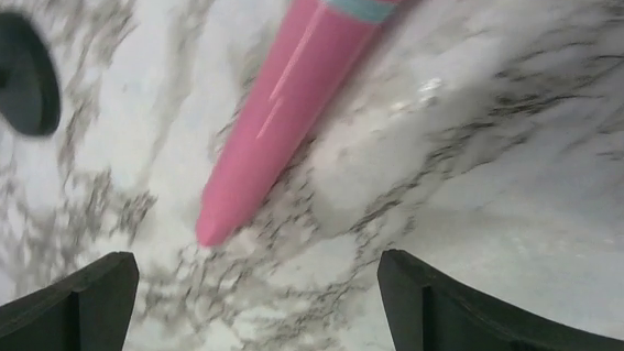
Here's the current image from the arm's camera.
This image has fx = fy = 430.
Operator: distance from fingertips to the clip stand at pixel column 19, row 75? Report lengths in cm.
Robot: approx. 31.4 centimeters
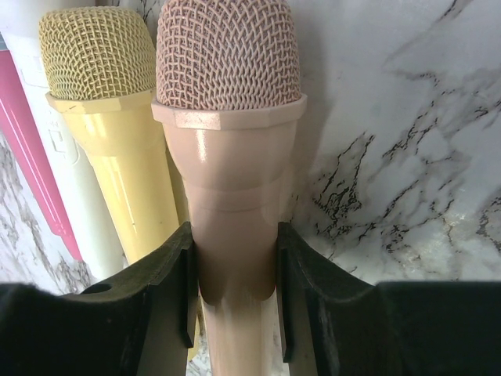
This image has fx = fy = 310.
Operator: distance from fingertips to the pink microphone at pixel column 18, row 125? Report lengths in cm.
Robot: approx. 15.9 centimeters
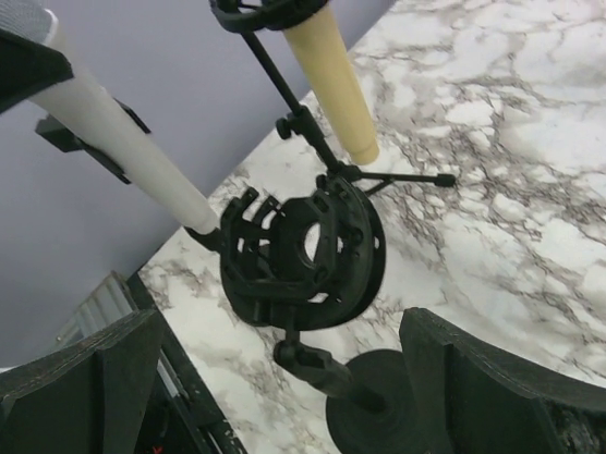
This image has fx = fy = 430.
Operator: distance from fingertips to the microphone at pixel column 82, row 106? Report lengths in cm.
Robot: approx. 20.2 centimeters
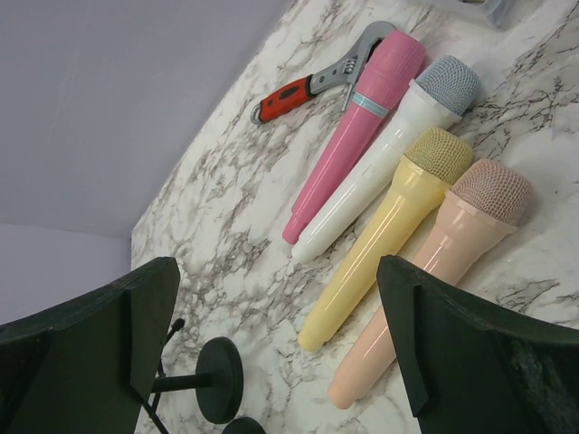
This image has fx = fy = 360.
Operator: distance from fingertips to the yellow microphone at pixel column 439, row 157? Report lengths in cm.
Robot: approx. 16.3 centimeters
